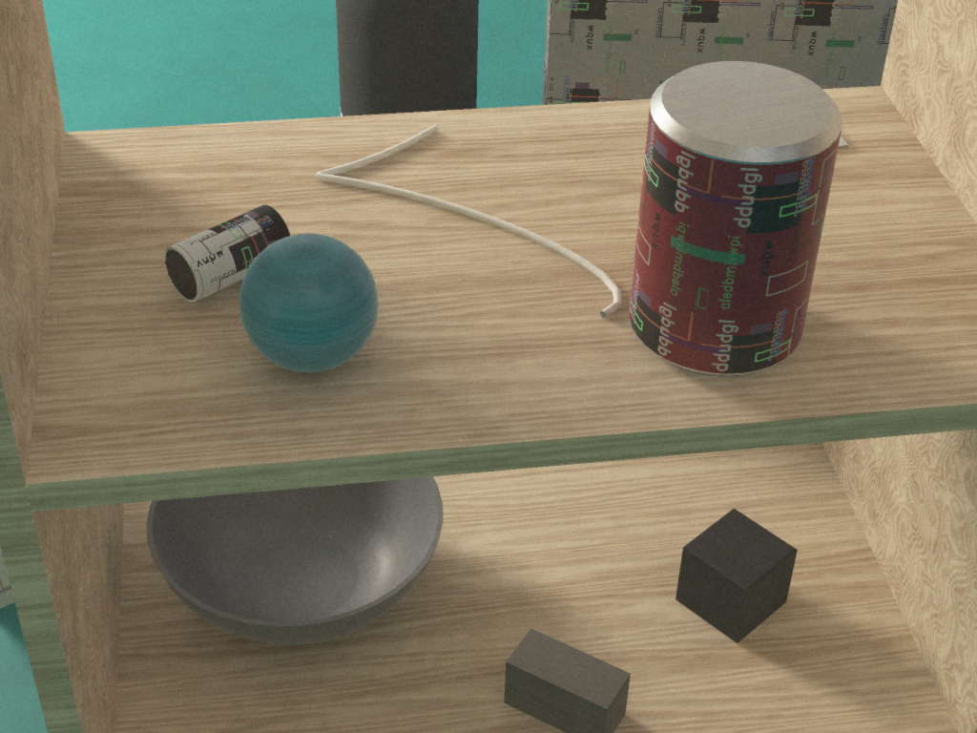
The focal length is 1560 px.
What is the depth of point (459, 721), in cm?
80.2
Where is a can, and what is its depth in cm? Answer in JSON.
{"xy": [731, 215], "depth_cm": 58.9}
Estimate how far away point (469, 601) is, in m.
0.865
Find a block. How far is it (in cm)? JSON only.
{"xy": [565, 686], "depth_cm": 77.9}
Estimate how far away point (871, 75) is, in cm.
89.6
